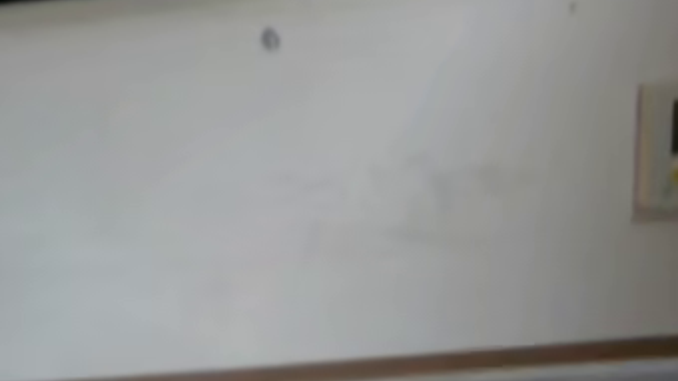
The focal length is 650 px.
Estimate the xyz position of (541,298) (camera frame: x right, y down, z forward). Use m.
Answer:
(0.206, 0.111, 0.689)

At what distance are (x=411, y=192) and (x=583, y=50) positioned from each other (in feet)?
0.677

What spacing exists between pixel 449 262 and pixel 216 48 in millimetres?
314

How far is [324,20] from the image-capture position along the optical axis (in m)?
0.603

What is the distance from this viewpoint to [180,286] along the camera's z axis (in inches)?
25.68

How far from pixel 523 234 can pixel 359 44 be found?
25.1 centimetres

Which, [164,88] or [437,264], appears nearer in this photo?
[164,88]

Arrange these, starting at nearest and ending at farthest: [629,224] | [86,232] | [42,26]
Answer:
[42,26]
[86,232]
[629,224]

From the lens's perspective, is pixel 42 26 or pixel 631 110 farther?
pixel 631 110

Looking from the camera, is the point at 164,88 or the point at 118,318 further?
the point at 118,318

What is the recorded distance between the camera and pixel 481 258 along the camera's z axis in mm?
673

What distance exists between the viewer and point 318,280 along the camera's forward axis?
66.4 centimetres

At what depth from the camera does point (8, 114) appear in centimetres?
59.7

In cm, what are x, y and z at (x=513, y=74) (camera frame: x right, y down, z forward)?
(16.3, -10.9, 63.1)

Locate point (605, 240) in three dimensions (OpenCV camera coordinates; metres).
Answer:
(0.266, 0.050, 0.680)

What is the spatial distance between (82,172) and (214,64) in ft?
0.553

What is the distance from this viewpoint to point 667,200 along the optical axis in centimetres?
66.9

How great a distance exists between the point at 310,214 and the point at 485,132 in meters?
0.187

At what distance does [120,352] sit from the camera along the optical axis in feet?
2.179

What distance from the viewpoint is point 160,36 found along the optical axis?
1.946 feet

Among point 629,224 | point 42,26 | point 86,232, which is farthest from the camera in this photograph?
point 629,224

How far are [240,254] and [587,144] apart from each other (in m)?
0.357

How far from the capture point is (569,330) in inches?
27.59
